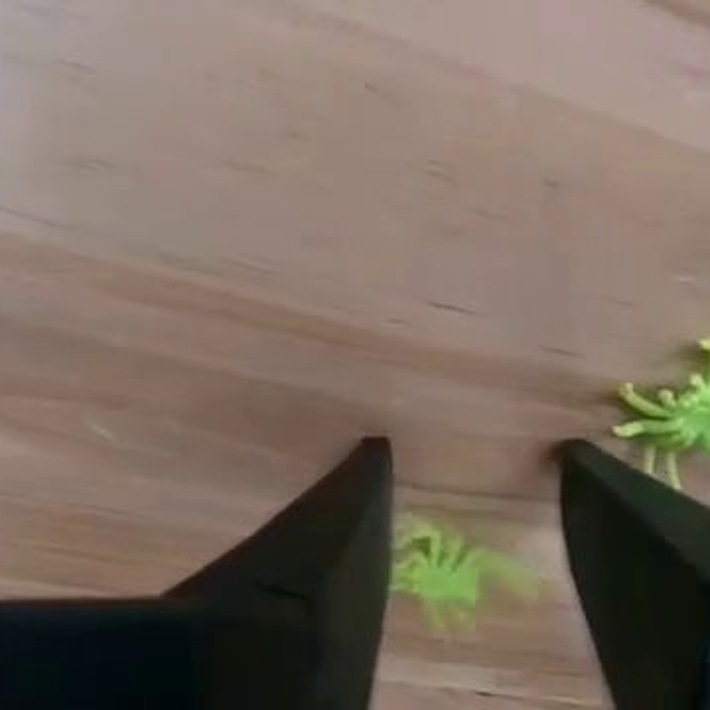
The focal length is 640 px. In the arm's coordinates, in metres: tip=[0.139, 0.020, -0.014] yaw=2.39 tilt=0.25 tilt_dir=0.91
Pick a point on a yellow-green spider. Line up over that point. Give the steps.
Yellow-green spider: pixel (444, 572)
Where the gripper would land: (486, 463)
Offset right in the image ≈ -0.007 m
Offset up in the image ≈ -0.028 m
Image right, in the arm's axes = (cos(yaw), sin(yaw)) = (cos(2.39), sin(2.39)) = (-0.731, 0.683)
Image up, in the arm's axes = (-sin(yaw), cos(yaw)) = (-0.683, -0.731)
Move = offset right × image right + offset up × image up = -0.007 × (-0.731, 0.683) + (-0.028) × (-0.683, -0.731) = (0.024, 0.016) m
Target = tip + move = (0.139, 0.020) + (0.024, 0.016) = (0.163, 0.036) m
Distance to move = √(0.024² + 0.016²) = 0.029 m
Lined up already (within 0.02 m)? 0.029 ≥ 0.02, so no
